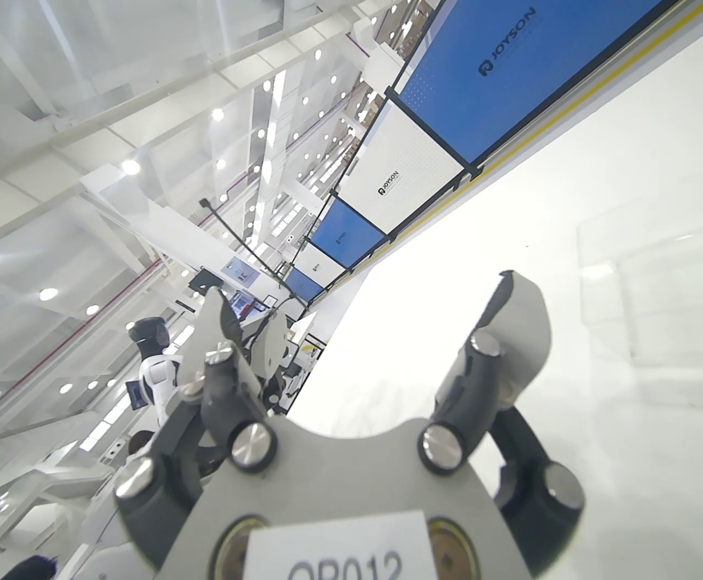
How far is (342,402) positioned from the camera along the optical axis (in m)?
0.415

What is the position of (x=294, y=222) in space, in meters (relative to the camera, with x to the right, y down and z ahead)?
(-1.620, -1.482, 6.556)

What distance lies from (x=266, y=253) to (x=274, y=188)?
1.751 metres

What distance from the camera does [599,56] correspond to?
1472mm

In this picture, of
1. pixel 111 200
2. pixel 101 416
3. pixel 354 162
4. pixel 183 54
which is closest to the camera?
pixel 354 162

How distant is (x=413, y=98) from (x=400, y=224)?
1.376m

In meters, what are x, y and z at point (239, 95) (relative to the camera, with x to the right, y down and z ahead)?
(-2.338, -3.652, 4.880)

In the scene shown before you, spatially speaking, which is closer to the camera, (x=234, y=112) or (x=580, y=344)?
(x=580, y=344)

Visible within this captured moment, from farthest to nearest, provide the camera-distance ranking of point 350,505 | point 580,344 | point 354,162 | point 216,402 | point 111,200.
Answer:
point 111,200
point 354,162
point 580,344
point 216,402
point 350,505

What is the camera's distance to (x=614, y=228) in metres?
0.206

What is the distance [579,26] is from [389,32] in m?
6.516

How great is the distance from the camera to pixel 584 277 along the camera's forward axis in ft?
0.663

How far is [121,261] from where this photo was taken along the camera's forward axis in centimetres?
515.2

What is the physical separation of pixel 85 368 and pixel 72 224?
10.451 feet

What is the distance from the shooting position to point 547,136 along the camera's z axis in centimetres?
162.3

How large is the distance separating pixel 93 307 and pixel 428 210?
22.665 feet

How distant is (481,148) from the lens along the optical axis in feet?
6.957

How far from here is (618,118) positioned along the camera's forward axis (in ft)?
0.916

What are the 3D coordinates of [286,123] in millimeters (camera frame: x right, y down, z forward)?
(-1744, -3863, 6123)

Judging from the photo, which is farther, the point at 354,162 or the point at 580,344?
the point at 354,162

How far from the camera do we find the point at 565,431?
15.0 cm

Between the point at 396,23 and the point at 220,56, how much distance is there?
420.3 centimetres

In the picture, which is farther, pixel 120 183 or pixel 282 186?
pixel 282 186
